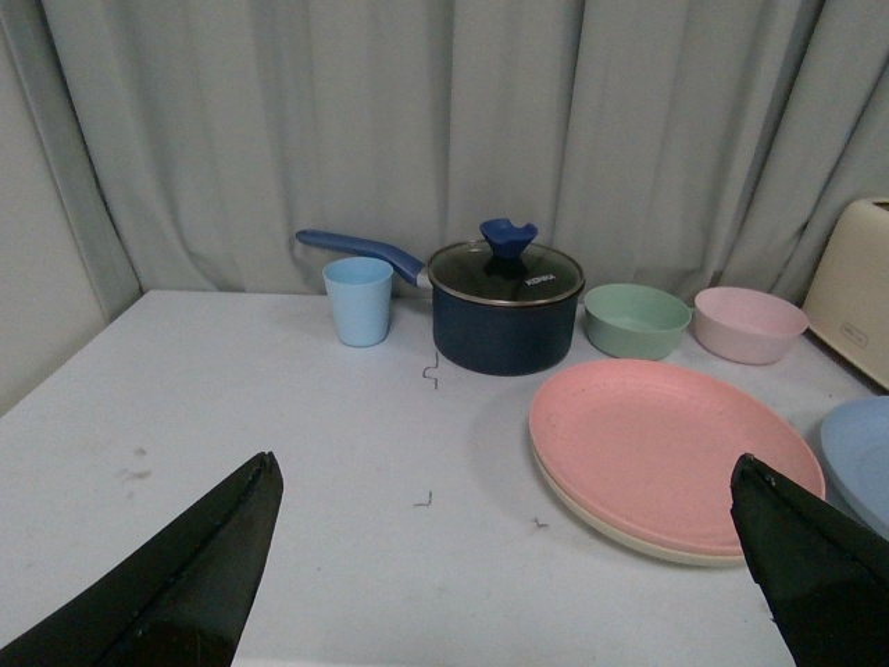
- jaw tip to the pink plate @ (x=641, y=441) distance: 419 millimeters.
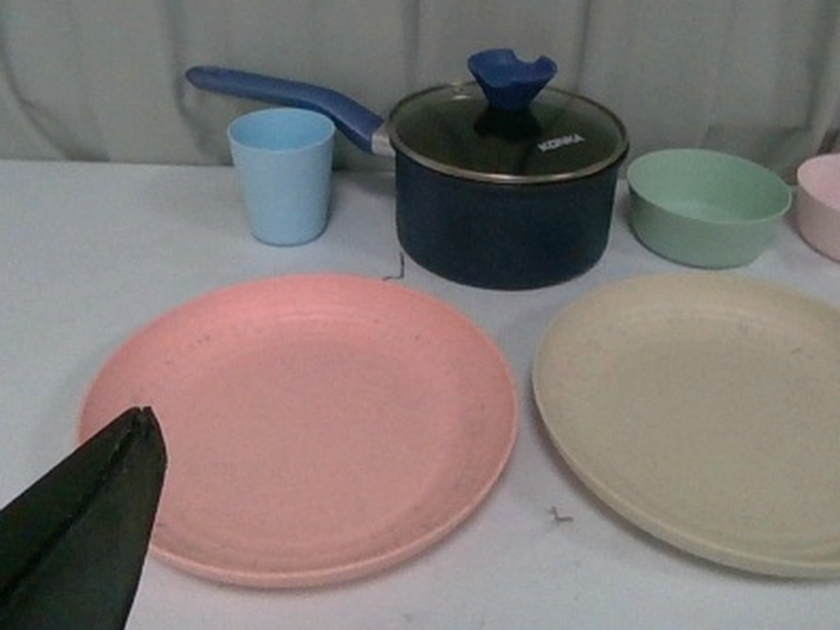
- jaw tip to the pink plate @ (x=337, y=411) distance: 378 millimeters.
